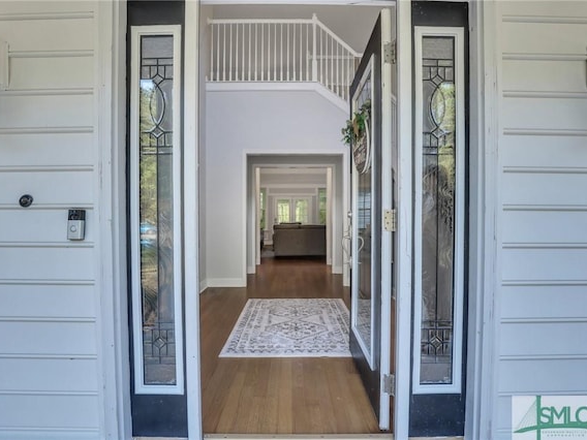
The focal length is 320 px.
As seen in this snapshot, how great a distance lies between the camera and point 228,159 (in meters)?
5.12

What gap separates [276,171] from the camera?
40.2 feet

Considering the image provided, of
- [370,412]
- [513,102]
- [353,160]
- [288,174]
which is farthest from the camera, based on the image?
[288,174]

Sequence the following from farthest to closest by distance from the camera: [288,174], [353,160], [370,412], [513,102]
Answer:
[288,174] → [353,160] → [370,412] → [513,102]

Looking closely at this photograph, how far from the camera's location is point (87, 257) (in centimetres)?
144

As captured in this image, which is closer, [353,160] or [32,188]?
[32,188]

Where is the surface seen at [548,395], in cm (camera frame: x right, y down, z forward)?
(116, 80, 147)

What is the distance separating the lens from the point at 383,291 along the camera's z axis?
5.26 feet

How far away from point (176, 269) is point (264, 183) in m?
11.4

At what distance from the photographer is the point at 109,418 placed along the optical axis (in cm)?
145

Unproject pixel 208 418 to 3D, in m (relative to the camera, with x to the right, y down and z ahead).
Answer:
(-0.47, 1.10, 1.75)

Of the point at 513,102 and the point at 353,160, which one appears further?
the point at 353,160

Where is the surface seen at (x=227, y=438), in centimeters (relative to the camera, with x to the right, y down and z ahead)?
(-33, 109, 158)

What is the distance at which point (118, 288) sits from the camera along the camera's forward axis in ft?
4.76

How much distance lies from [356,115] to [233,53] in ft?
15.7

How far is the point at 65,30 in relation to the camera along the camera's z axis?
144cm

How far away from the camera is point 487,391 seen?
4.78 feet

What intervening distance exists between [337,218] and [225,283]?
2584mm

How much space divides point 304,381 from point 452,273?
126 cm

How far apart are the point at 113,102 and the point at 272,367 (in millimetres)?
2018

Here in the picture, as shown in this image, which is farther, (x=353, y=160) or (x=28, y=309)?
(x=353, y=160)

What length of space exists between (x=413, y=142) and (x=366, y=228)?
75 cm

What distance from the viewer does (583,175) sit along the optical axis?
4.77 feet
